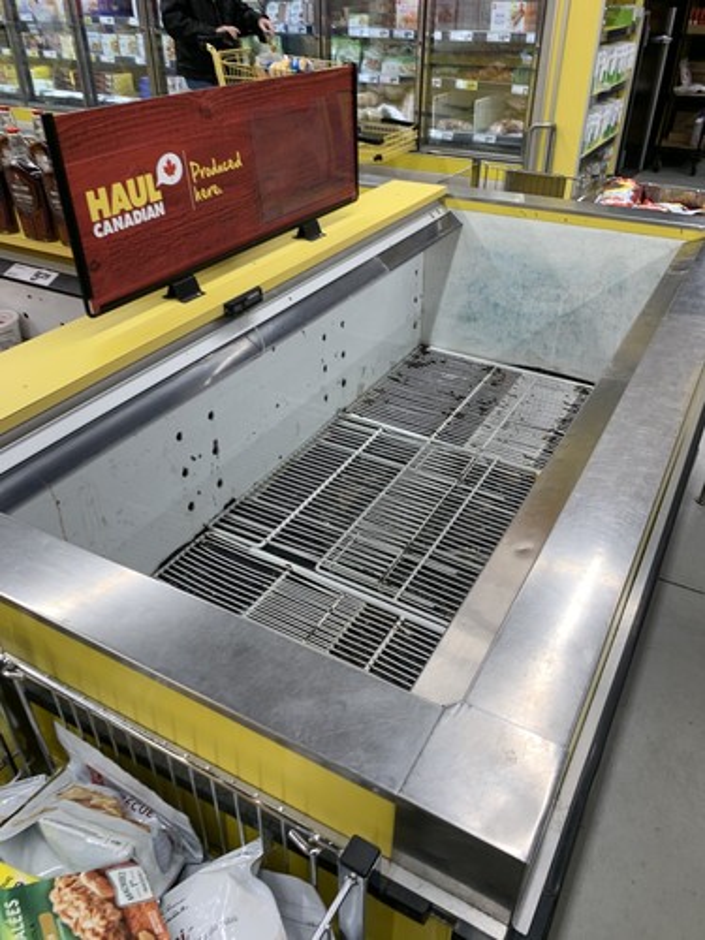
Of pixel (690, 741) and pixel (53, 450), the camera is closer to pixel (53, 450).
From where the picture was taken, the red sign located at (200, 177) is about 2.54m away.
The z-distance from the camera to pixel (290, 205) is 2.86m.
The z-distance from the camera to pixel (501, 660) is 1.72m.
